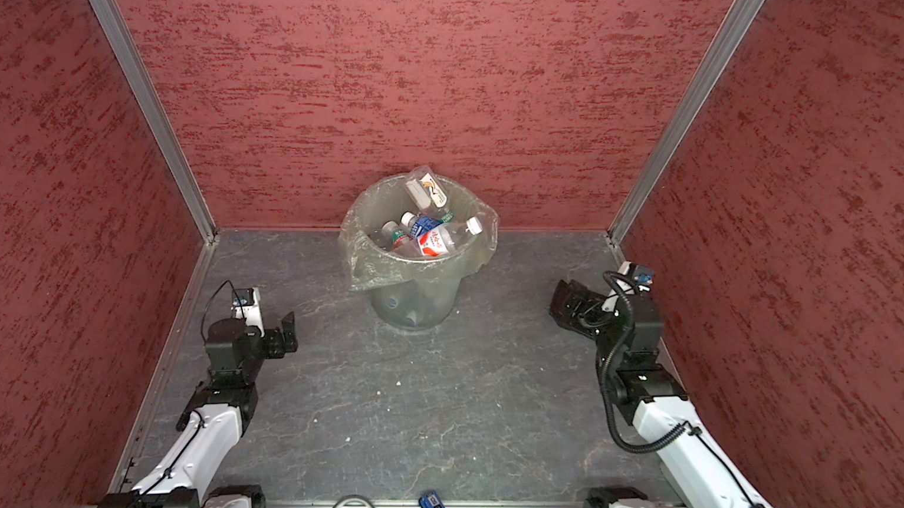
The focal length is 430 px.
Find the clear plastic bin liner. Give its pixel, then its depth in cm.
(368, 262), 82.0 cm
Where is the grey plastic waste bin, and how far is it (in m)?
(413, 294), 0.916 m
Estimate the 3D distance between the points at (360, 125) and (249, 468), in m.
0.772
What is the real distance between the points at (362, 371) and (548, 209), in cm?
69.0
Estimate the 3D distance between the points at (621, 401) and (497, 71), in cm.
68.2
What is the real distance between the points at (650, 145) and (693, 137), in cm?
9.6
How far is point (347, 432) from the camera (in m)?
0.880
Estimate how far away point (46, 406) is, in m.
0.695
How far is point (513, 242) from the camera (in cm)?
122.7
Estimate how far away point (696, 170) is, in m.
0.955
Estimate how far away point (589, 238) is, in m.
1.226
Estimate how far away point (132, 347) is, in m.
0.930
